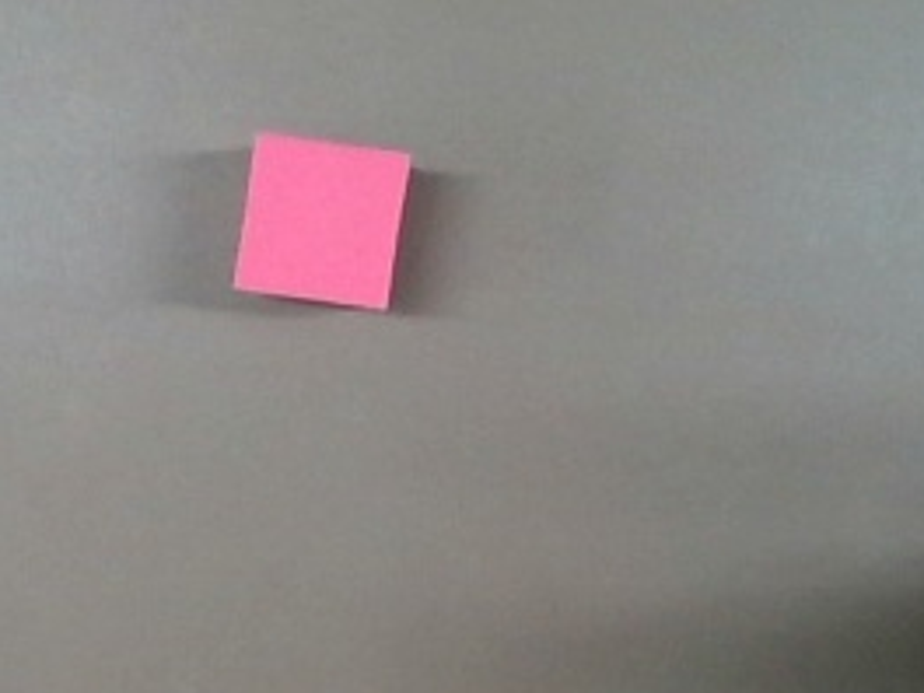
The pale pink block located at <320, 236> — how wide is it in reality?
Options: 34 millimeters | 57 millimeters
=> 57 millimeters
